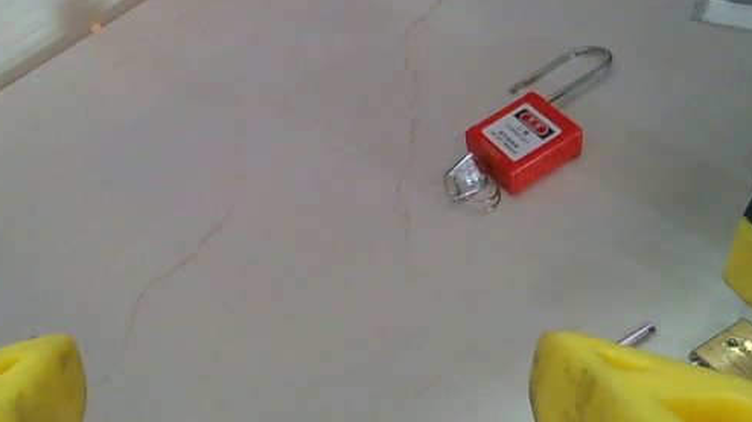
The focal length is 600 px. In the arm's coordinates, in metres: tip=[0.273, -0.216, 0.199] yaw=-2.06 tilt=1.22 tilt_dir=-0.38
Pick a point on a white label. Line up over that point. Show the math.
White label: at (519, 131)
Going straight down, the gripper lands: below the image
Gap right in the image: about 0.069 m
Gap up in the image: about 0.177 m
Image right, in the arm's axes = (cos(yaw), sin(yaw)) = (cos(-2.06), sin(-2.06)) = (-0.470, -0.883)
Image up, in the arm's axes = (-sin(yaw), cos(yaw)) = (0.883, -0.470)
Move = gap right * image right + gap up * image up = 0.069 * (-0.470, -0.883) + 0.177 * (0.883, -0.470) = (0.124, -0.144) m
New position = tip + move = (0.273, -0.216) + (0.124, -0.144) = (0.397, -0.360) m
Distance to move = sqrt(0.124^2 + (-0.144)^2) = 0.190 m
Lined up before moving (within 0.02 m)? 0.190 >= 0.02, so no
